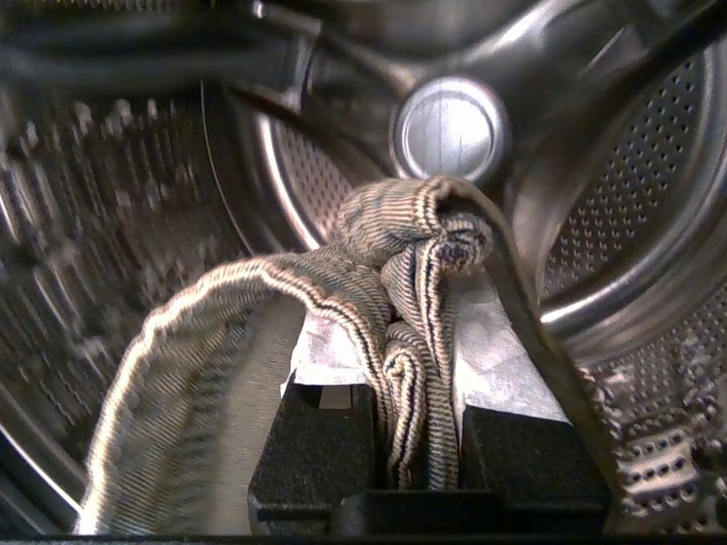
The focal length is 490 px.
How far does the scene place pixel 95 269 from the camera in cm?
35.3

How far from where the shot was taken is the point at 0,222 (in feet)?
1.014

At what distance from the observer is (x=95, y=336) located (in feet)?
1.116

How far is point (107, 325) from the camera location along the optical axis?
0.348 meters

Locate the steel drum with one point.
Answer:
[688, 226]

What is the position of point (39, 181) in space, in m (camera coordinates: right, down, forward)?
(-0.223, -0.063, 0.329)

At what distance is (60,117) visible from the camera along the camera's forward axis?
33.8cm

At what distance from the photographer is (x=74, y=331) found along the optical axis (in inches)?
13.10

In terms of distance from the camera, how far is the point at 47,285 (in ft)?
1.075

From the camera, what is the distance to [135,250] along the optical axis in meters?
0.373

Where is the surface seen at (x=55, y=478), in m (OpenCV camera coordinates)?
(-0.191, 0.128, 0.296)
